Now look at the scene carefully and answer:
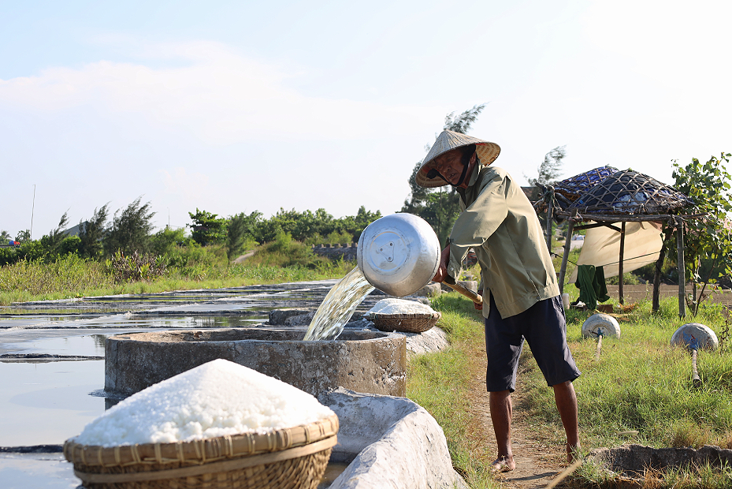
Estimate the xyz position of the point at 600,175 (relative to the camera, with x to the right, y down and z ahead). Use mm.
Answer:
(3680, -1085, 10404)

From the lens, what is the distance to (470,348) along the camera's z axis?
26.8 ft

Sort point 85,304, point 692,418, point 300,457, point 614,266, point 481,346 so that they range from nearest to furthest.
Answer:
point 300,457 → point 692,418 → point 481,346 → point 85,304 → point 614,266

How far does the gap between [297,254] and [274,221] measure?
16.9 meters

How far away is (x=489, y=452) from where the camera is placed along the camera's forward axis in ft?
12.6

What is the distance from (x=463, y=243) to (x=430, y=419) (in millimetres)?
791

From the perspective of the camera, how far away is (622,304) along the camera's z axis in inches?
461

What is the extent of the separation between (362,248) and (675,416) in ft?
7.97

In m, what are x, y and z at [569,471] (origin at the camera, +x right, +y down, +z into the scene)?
(1.03, 1.15, 3.38)

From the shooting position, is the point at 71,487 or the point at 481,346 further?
the point at 481,346

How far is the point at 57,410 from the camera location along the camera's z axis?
3.85 metres

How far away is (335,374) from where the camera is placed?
379 cm

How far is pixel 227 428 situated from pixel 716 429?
347cm

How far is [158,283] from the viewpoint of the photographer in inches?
776

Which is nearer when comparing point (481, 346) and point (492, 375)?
point (492, 375)

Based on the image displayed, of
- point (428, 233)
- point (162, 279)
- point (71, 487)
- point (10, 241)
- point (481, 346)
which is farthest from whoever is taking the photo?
point (10, 241)

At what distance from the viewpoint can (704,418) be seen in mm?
4139

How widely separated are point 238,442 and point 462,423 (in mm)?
2796

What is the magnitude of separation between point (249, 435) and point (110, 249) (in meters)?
27.2

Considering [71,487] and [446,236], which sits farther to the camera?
[446,236]

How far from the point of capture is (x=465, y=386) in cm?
577

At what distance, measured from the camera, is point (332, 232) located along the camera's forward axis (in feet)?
172

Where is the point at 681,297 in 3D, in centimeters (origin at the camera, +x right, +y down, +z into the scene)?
(457, 77, 964)
